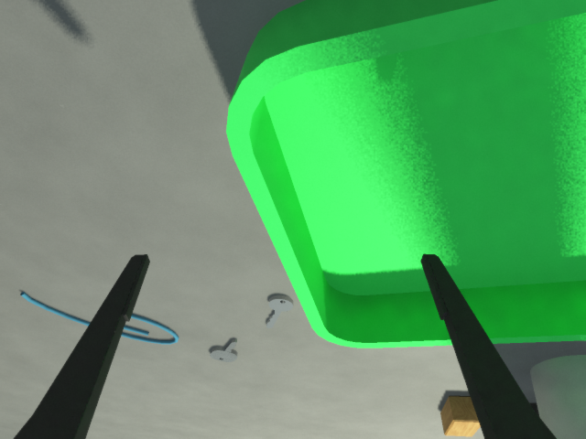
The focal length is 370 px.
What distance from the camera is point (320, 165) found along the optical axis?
17.9cm

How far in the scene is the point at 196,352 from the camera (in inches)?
14.46

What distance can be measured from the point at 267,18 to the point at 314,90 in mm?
31

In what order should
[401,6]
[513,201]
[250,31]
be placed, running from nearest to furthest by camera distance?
[401,6], [250,31], [513,201]

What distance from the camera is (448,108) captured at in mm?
152

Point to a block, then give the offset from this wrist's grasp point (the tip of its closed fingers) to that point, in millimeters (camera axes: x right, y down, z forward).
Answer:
(459, 417), offset (175, 192, 248)

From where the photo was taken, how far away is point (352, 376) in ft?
1.258

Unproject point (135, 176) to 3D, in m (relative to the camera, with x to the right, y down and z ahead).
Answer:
(-0.083, -0.023, 0.198)

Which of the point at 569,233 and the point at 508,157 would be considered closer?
the point at 508,157

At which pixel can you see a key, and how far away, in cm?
(278,307), 28.3 cm

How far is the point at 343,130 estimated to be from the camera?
16.3 cm

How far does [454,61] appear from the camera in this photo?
0.138 m

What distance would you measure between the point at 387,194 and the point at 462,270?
0.084 metres

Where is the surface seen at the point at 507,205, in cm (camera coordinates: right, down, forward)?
(10.9, -0.7, 18.9)

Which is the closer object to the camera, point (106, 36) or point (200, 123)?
point (106, 36)

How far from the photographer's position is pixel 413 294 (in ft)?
0.831

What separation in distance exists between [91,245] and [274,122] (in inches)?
6.39

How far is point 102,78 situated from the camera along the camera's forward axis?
0.514 feet

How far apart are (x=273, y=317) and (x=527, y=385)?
0.272 meters
